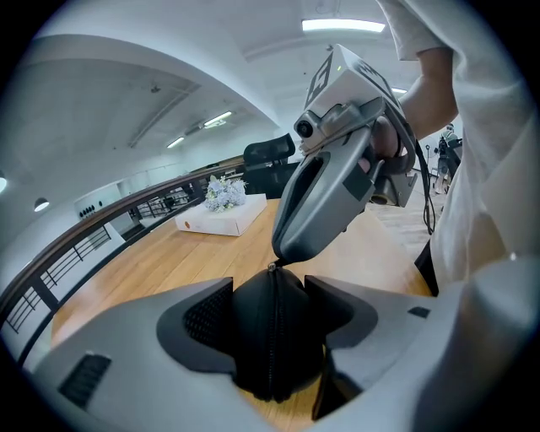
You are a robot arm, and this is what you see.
Any idea how far point <304, 121> is from point <182, 237>?
(A) 29.9 centimeters
(B) 51.2 centimeters
B
Is point <159, 202> more remote from the camera than point <258, 101>?
(A) Yes
(B) No
A
Which is nearest the camera out of point <318, 132> and point <182, 237>?
(A) point <318, 132>
(B) point <182, 237>
A
Quick one: depth of point <304, 121>?
(A) 2.6 centimeters
(B) 5.1 centimeters
(C) 20.3 centimeters
(D) 10.2 centimeters
D
Depth estimate for point <261, 130>, please.
(A) 592.1 centimeters
(B) 403.6 centimeters
(C) 275.2 centimeters
B
camera to point <257, 156> distance pls
(A) 140.8 centimeters
(B) 78.3 centimeters
B
